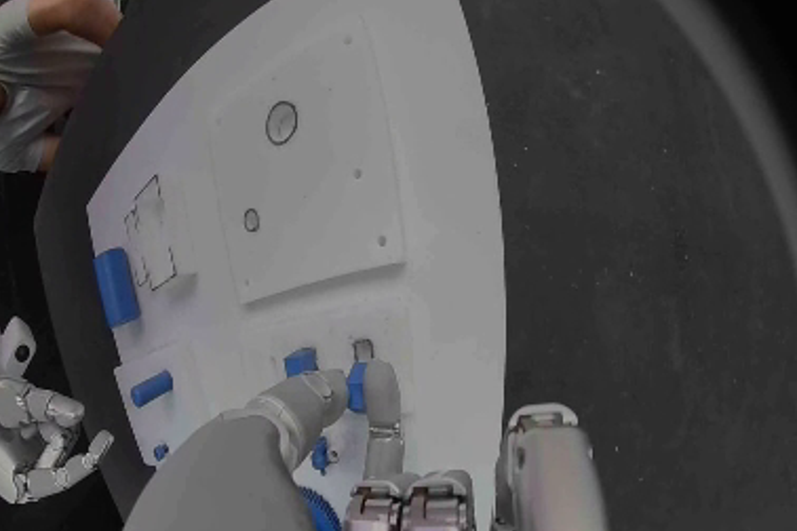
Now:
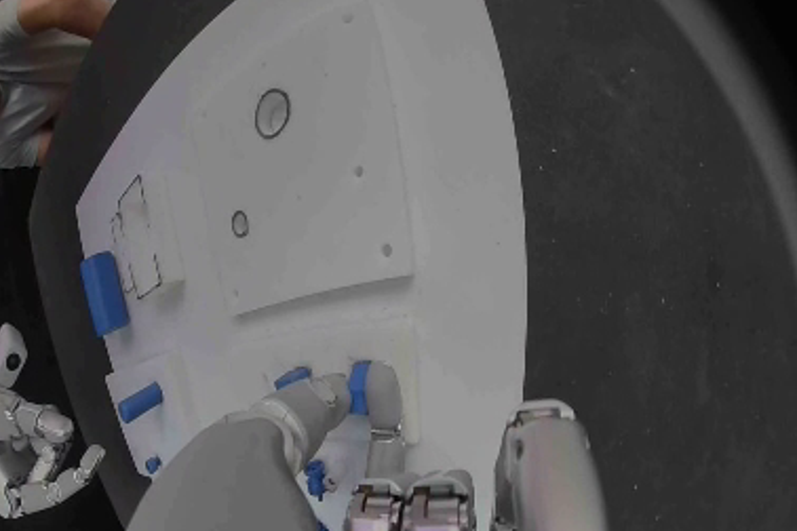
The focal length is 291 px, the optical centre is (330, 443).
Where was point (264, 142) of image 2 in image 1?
[274, 147]
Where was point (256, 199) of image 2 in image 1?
[266, 198]
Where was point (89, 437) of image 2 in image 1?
[94, 433]
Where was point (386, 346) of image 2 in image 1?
[383, 325]
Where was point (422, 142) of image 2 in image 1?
[412, 147]
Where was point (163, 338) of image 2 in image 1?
[174, 328]
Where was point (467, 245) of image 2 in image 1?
[451, 235]
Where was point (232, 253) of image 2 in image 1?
[244, 247]
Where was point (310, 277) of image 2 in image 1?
[315, 266]
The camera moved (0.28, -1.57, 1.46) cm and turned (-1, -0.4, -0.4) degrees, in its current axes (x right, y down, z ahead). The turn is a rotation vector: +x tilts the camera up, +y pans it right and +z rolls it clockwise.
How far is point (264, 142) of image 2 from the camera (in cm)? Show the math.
Match in image 1: (274, 147)
Lens distortion: too large to triangulate
Depth by eye ~ 11.0 cm
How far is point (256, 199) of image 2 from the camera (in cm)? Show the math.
Match in image 1: (266, 198)
Lens distortion: too large to triangulate
Depth by eye ~ 12.5 cm
